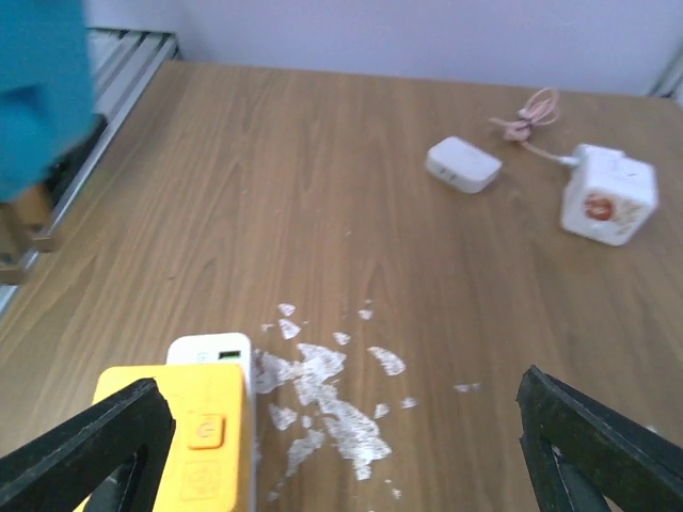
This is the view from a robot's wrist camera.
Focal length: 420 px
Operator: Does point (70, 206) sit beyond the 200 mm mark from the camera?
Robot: Yes.
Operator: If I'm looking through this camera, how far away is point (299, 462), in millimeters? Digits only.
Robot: 242
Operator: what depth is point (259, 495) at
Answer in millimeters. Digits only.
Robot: 229
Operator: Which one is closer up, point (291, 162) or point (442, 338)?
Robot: point (442, 338)
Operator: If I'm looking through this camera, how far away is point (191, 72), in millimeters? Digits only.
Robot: 529
